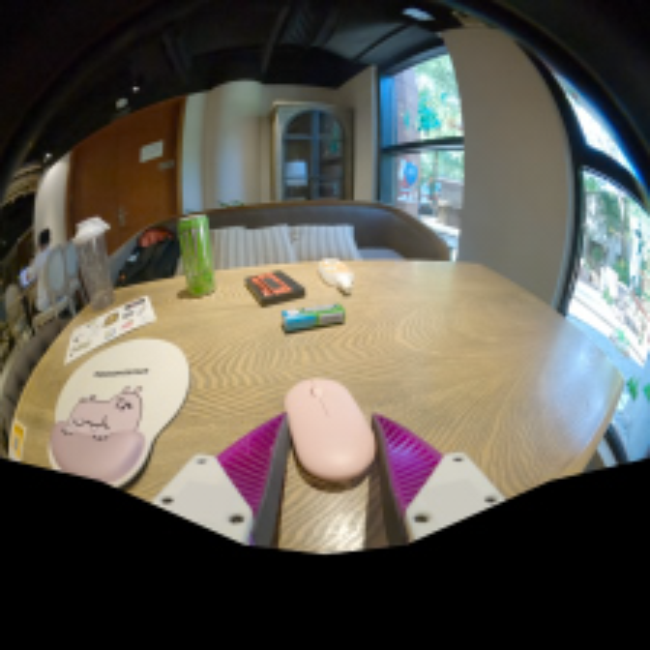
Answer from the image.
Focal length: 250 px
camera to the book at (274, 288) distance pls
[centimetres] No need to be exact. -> From the viewpoint of this photo, the book at (274, 288) is 42cm away.
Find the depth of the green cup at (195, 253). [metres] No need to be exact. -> The z-distance from the camera to the green cup at (195, 253) is 0.40m.
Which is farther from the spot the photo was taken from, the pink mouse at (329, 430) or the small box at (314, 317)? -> Of the pink mouse at (329, 430) and the small box at (314, 317), the camera is farther from the small box.
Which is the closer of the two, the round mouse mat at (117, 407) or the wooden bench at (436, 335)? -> The nearer to the camera, of the round mouse mat at (117, 407) and the wooden bench at (436, 335), is the round mouse mat.
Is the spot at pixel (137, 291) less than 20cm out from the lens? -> nope
